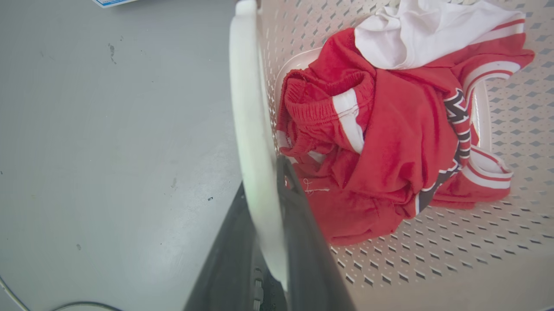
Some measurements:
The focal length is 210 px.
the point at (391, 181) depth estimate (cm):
17.0
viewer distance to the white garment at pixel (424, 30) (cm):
18.8
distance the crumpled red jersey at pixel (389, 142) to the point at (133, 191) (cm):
26.8
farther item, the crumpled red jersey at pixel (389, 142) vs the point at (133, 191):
point at (133, 191)
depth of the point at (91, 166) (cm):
24.1
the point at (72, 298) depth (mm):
240
